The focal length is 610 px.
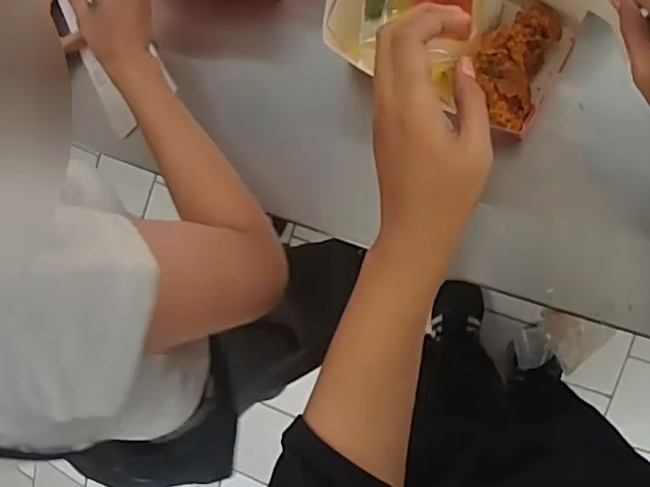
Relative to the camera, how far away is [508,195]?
0.605 m

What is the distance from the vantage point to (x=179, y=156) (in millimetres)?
475

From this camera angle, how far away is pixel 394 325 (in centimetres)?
34.2

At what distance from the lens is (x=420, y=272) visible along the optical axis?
13.16 inches

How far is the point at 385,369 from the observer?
346mm

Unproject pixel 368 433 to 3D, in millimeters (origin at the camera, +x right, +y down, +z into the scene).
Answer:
(23, 112, 349)

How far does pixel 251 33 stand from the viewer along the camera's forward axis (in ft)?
1.958

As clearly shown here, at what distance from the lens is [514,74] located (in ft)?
1.452

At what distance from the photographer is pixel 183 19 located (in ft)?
2.041

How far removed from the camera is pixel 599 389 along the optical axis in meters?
1.238

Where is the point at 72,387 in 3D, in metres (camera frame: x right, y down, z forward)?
(-0.130, 0.071, 0.282)

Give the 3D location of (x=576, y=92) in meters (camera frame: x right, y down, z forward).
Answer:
(0.231, -0.142, 0.519)

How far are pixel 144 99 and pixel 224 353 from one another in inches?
9.00
